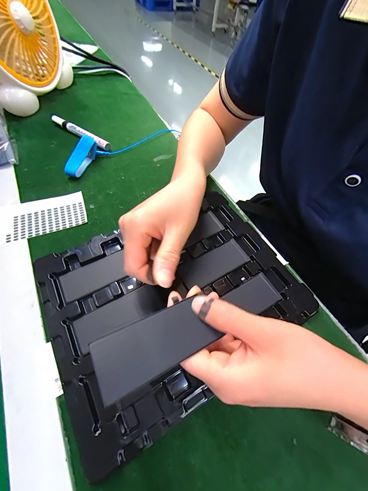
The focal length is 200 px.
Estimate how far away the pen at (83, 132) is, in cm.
38.2
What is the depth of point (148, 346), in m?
0.142
